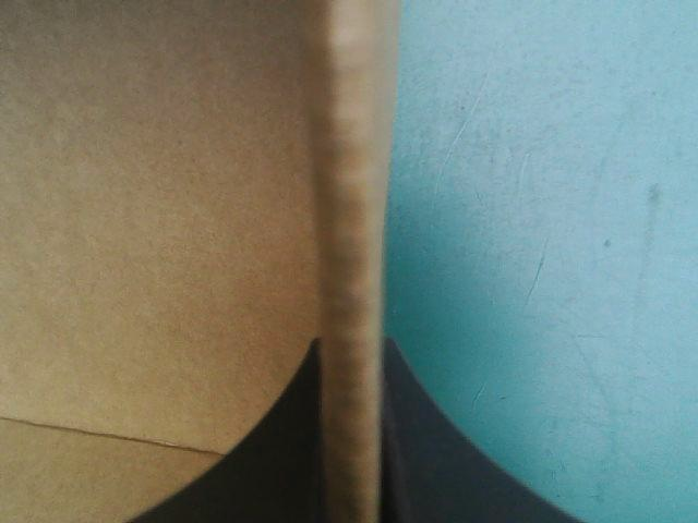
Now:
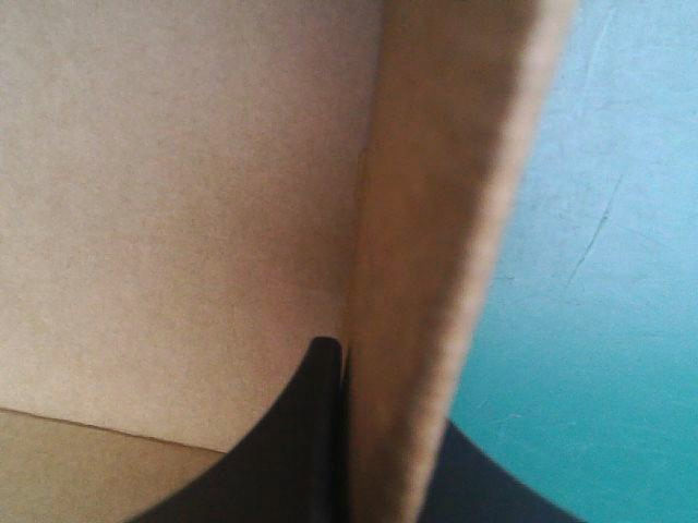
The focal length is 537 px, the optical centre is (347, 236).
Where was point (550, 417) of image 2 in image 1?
[524, 398]
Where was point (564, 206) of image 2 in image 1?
[514, 256]
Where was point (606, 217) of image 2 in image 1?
[540, 262]
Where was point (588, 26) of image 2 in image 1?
[513, 161]
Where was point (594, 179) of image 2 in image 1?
[529, 240]
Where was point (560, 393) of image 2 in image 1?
[528, 380]
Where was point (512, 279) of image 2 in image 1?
[489, 301]
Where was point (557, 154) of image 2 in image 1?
[506, 226]
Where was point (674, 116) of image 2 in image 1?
[568, 204]
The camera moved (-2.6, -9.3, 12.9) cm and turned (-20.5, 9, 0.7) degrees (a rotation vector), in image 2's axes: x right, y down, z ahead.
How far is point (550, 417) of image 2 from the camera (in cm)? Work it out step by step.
Match in image 1: (524, 398)
Lens distortion: small
Corrected for the turn = (524, 398) rotated by (20.5, -9, -0.7) degrees = (429, 197)
Disparity in y = 197 − 417 = -220 px
Pixels from centre = 197 − 236 = -39 px
Depth = (focal length × move down − pixels from centre × move ahead) ÷ disparity = (537 × (-9.3) − (-39) × 12.9) ÷ (-220) = (-4994.1 − (-503.1)) ÷ (-220) = -4491 ÷ (-220) = 20.4 cm
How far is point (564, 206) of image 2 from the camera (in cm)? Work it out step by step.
Match in image 1: (514, 256)
Lens distortion: small
Corrected for the turn = (514, 256) rotated by (20.5, -9, -0.7) degrees = (430, 59)
Disparity in y = 59 − 206 = -147 px
Pixels from centre = 59 − 236 = -177 px
Depth = (focal length × move down − pixels from centre × move ahead) ÷ disparity = (537 × (-9.3) − (-177) × 12.9) ÷ (-147) = (-4994.1 − (-2283.3)) ÷ (-147) = -2710.8 ÷ (-147) = 18.4 cm
